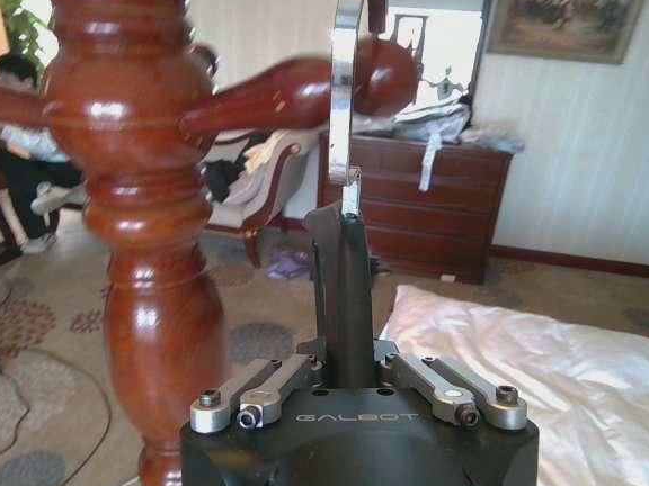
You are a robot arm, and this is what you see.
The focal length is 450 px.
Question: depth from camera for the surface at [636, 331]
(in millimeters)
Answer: about 2556 mm

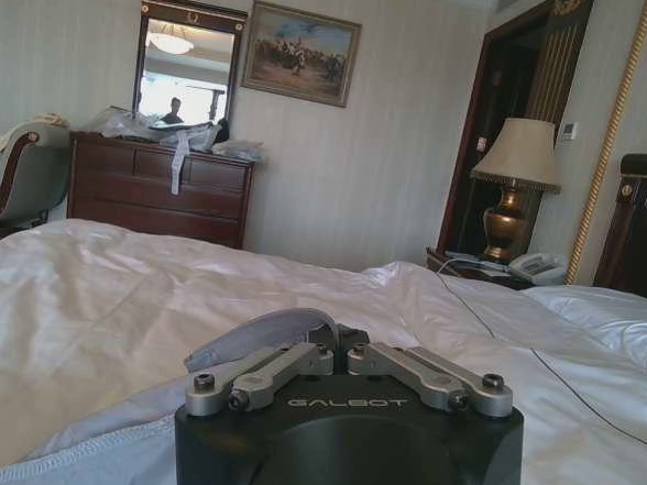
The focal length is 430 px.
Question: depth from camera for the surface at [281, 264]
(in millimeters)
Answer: about 1408 mm

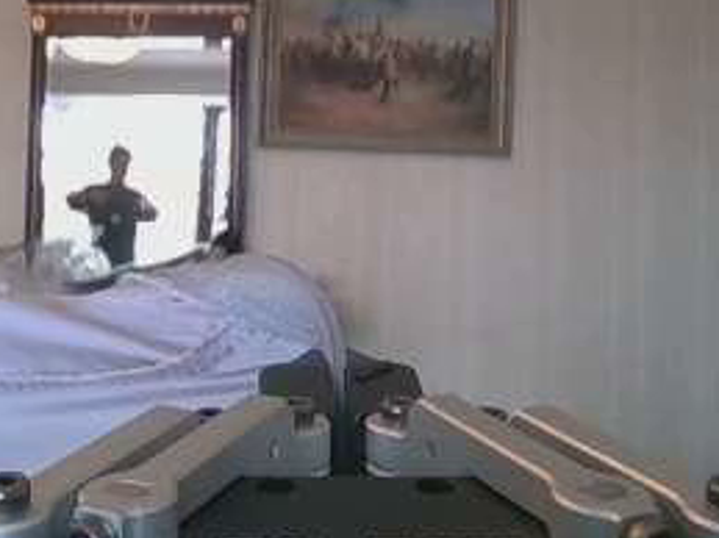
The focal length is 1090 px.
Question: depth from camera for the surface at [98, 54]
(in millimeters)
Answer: about 3439 mm

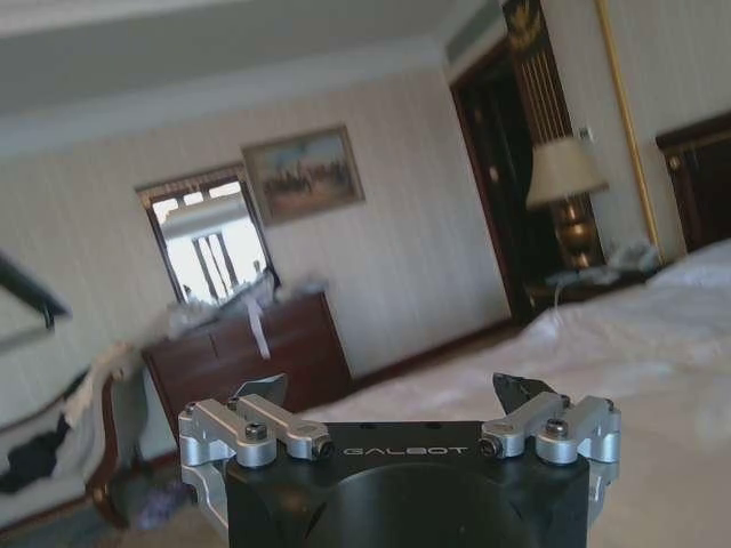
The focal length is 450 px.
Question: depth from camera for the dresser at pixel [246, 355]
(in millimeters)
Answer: about 2861 mm

